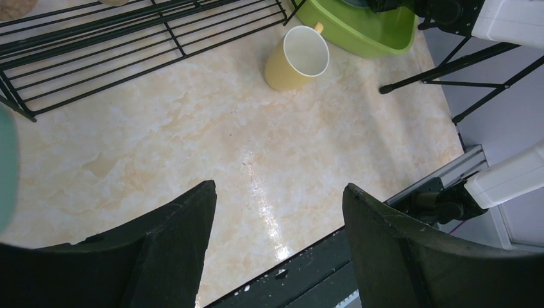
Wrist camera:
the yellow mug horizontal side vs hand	right
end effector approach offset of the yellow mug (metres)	0.277
